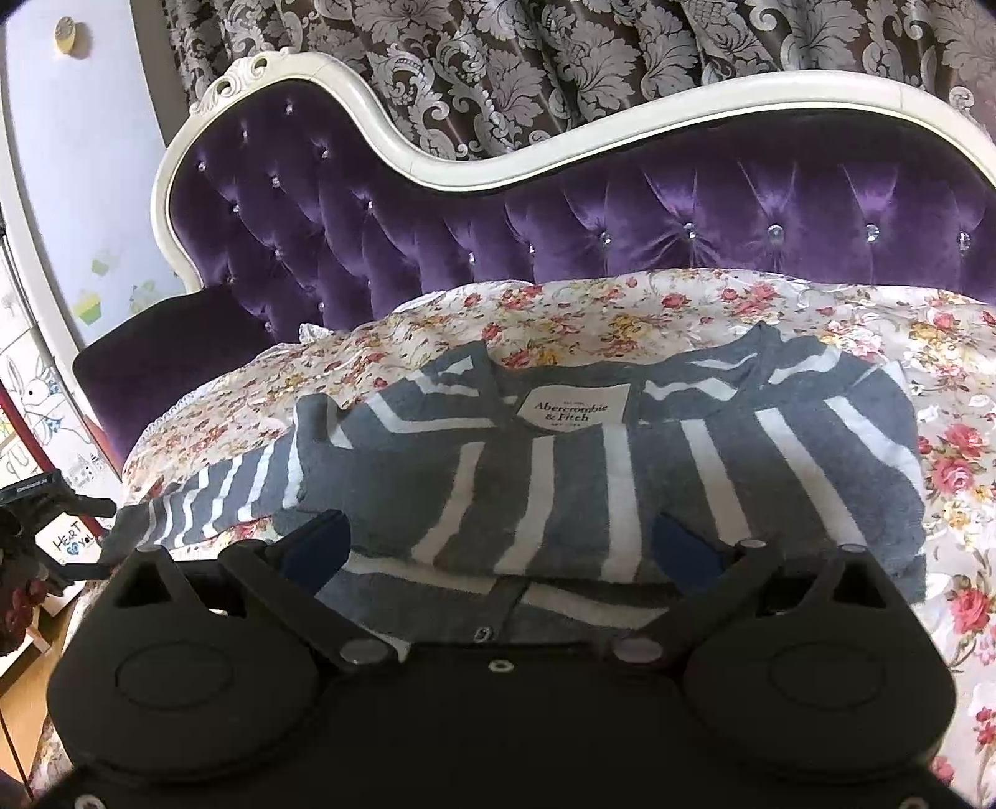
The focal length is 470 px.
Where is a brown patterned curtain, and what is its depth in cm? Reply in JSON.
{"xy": [498, 63], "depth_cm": 42.9}
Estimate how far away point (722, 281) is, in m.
0.365
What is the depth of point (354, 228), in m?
0.626
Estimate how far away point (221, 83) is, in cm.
57.9
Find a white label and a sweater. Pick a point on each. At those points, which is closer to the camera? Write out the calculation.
White label: pixel (574, 405), depth: about 28.2 cm
Sweater: pixel (623, 486), depth: about 19.7 cm
Comparison: 19.7 < 28.2
Closer: sweater
